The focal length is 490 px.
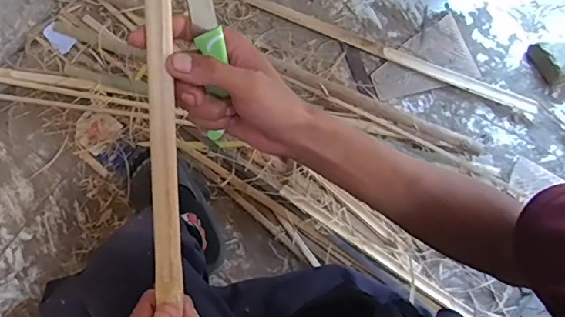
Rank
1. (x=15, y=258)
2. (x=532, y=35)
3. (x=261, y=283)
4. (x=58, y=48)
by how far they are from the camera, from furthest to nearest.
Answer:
(x=532, y=35) > (x=58, y=48) > (x=15, y=258) > (x=261, y=283)

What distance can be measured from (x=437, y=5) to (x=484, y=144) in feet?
1.26

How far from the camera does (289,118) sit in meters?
0.39

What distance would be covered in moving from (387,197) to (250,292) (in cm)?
25.5

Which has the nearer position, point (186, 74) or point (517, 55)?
point (186, 74)

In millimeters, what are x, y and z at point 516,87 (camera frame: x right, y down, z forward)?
(556, -173, 1191)

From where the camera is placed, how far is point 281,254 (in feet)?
3.32

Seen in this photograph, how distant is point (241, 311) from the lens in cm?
60.7

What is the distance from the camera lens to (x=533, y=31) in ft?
4.11

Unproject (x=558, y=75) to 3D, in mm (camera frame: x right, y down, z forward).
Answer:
(654, -200, 1189)

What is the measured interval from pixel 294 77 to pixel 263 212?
0.31 m

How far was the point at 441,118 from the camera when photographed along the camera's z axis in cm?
115.7

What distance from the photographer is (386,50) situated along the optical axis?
117.9 cm

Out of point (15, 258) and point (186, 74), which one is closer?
point (186, 74)

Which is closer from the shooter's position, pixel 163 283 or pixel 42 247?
pixel 163 283

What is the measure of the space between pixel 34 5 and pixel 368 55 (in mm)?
820

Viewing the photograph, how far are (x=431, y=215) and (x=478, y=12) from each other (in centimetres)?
97.9

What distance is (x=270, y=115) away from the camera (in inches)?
14.65

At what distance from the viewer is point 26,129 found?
3.517ft

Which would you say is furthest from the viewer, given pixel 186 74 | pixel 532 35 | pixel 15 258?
pixel 532 35

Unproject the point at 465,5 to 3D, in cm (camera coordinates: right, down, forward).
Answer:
(47.4, -39.9, 126.9)

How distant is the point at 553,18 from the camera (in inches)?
50.01

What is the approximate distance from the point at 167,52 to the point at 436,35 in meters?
1.02
